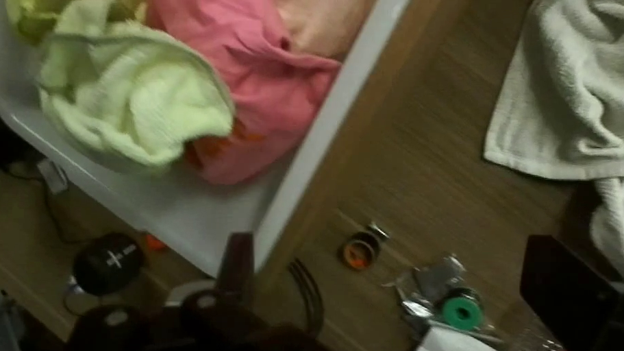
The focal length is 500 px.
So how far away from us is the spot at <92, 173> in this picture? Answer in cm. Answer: 38.1cm
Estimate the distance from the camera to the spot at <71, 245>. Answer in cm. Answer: 99.7cm
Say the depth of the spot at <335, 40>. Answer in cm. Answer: 34.7cm
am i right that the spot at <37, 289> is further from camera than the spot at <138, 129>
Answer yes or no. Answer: yes
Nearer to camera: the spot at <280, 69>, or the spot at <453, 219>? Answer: the spot at <280, 69>
